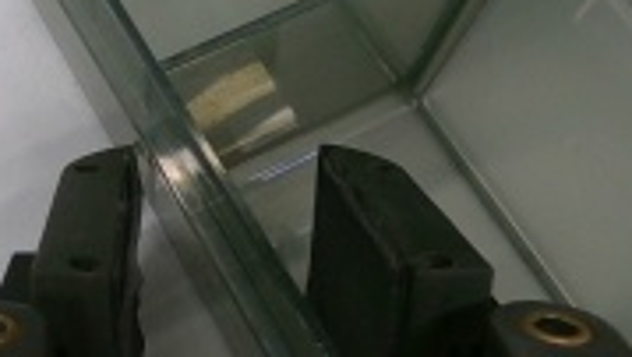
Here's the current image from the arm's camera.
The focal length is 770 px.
Would you say the spot at pixel x=414, y=302 or the spot at pixel x=22, y=220 is farther from the camera?
Options: the spot at pixel x=22, y=220 | the spot at pixel x=414, y=302
=> the spot at pixel x=22, y=220
Tell me the distance between the spot at pixel x=217, y=245 and the spot at pixel x=376, y=277. Report lengths in m.
=> 0.016m
Based on this photo, what's the distance between the spot at pixel x=485, y=351 and the spot at pixel x=22, y=220?
Options: 0.022m | 0.048m | 0.033m | 0.071m
=> 0.071m
Okay, the spot at pixel x=65, y=249 versus the spot at pixel x=210, y=355: which one's closer to the camera?
Options: the spot at pixel x=65, y=249 | the spot at pixel x=210, y=355
=> the spot at pixel x=65, y=249
